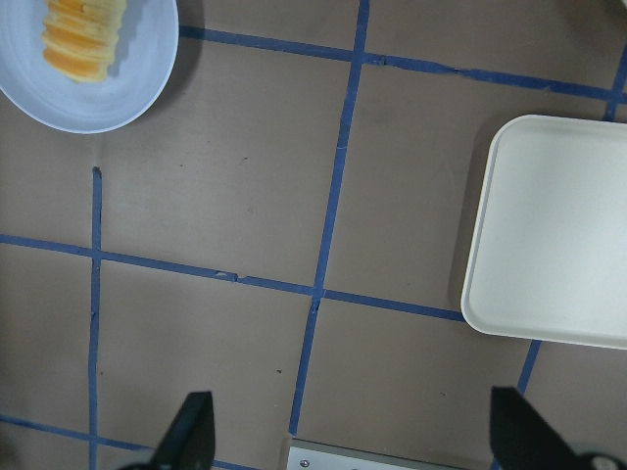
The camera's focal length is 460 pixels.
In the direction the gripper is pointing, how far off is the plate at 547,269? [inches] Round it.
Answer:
Around 12 inches
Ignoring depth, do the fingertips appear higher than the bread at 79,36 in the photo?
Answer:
No
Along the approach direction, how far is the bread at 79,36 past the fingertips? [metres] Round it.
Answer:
Around 0.26 metres
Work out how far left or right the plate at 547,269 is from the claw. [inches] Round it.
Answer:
Right 9 inches
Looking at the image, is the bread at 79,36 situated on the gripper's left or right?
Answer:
Left
